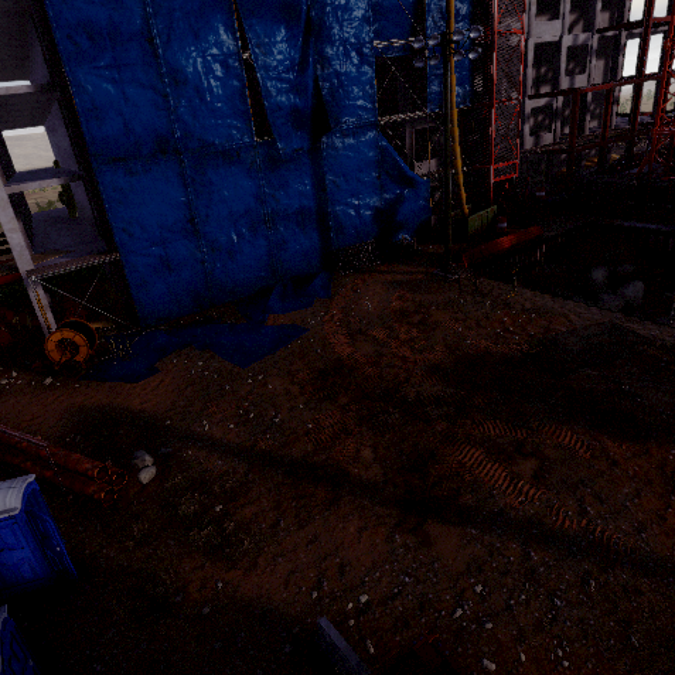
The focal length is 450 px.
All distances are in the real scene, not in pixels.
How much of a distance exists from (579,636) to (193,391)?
13.0 m

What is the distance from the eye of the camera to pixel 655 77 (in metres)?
36.7

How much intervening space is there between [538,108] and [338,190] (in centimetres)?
2727

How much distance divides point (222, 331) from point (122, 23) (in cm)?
1393

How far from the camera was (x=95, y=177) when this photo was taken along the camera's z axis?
1886 cm

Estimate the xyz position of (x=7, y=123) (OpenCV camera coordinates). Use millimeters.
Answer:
(-25394, -16440, 31553)

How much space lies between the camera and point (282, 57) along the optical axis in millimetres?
21491

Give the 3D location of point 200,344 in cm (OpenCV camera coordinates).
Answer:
(-623, 28, 1992)

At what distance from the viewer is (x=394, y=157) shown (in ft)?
89.0

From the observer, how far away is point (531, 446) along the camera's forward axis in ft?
42.6

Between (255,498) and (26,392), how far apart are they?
1241 cm

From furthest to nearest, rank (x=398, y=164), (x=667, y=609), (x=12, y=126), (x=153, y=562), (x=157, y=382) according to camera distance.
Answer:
(x=12, y=126)
(x=398, y=164)
(x=157, y=382)
(x=153, y=562)
(x=667, y=609)

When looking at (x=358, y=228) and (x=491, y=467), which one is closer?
(x=491, y=467)

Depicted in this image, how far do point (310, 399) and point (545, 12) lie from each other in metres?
42.2

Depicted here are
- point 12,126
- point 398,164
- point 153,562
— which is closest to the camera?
point 153,562

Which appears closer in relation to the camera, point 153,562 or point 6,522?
point 6,522

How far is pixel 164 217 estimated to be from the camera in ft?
69.3

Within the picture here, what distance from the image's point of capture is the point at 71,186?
1286 inches

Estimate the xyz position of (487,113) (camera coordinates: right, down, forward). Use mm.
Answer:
(10711, -16255, 32880)

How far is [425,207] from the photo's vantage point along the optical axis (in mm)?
30341

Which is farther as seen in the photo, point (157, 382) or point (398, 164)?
point (398, 164)

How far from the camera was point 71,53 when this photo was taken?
16857 millimetres

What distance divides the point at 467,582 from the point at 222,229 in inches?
751
